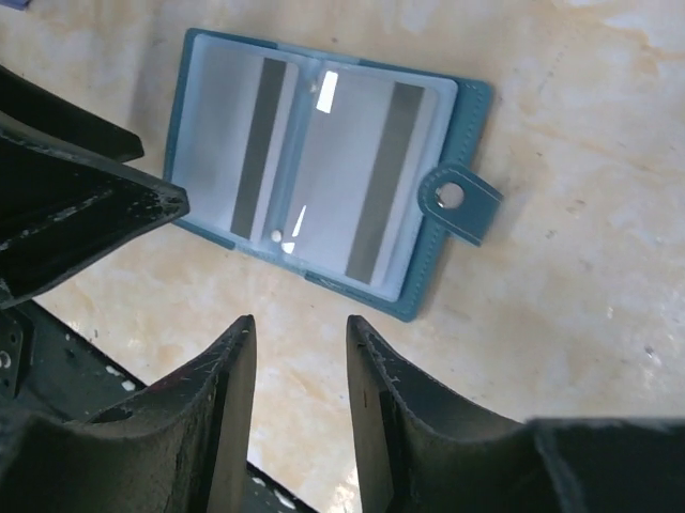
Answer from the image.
1. Calculate the distance from the spot at pixel <579, 207> to the spot at pixel <284, 290>. Use inches. Return JSON.
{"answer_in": 5.4}
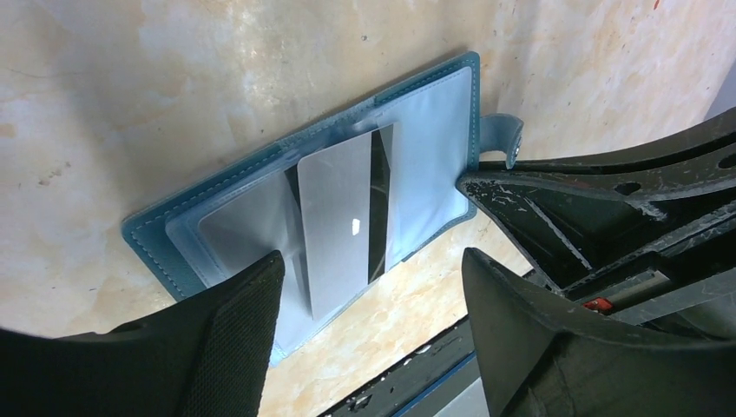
2. Calculate the distance from the spot at pixel <216, 265> to the spot at pixel <715, 49>. Use inches. Return JSON.
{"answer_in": 21.5}
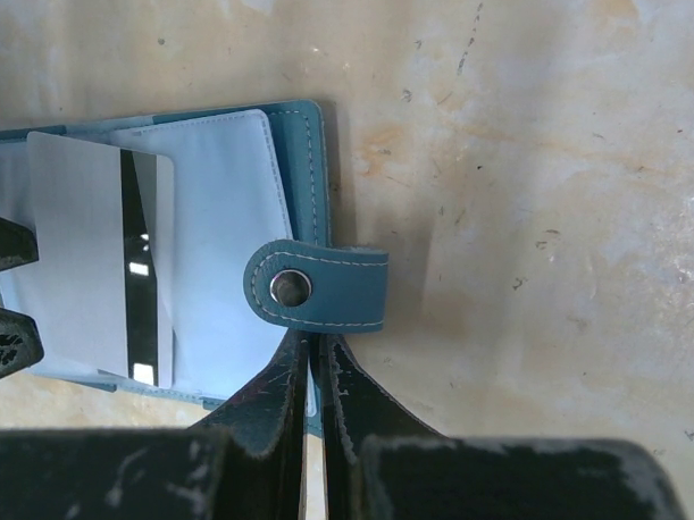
3. Calculate the distance from the spot at pixel <73, 126> to the spot at pixel <395, 374>. Use inches. Return JSON.
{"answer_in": 5.5}
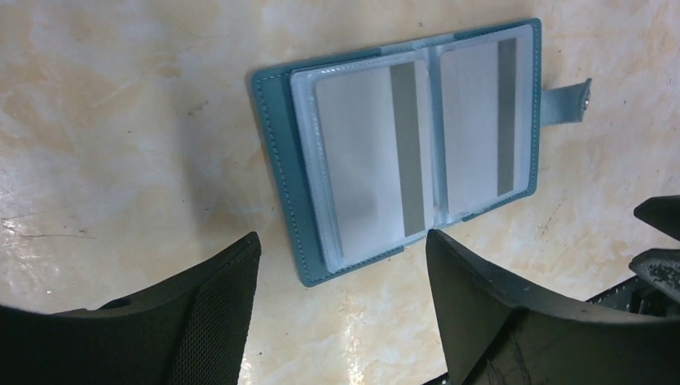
4. Calculate the distance from the spot at pixel <293, 297> to the spot at pixel <52, 341>. Use inches. Return JSON.
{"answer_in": 5.4}
